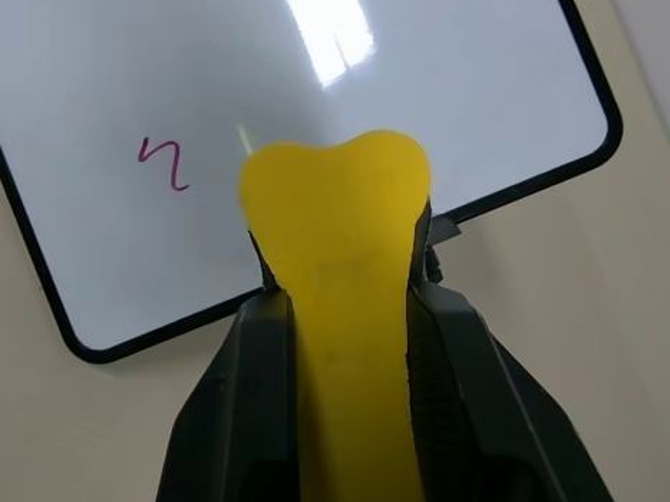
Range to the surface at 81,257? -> 19.4 cm
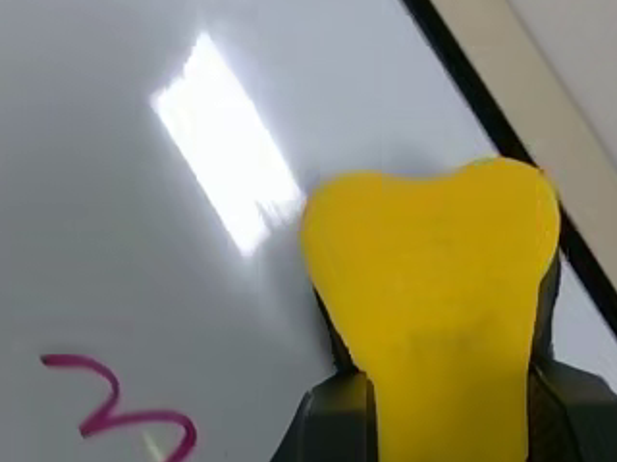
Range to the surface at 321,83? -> 13.0 cm
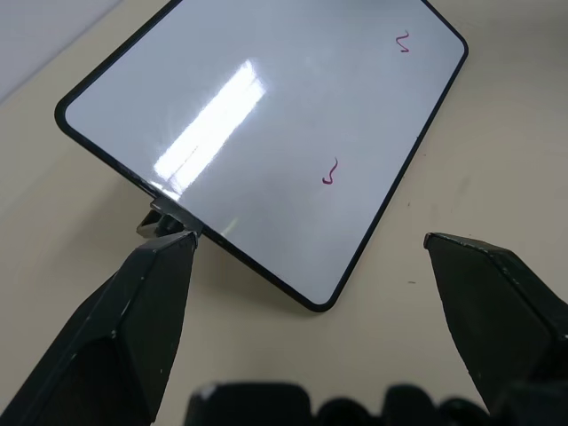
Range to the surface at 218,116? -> 21.3 cm
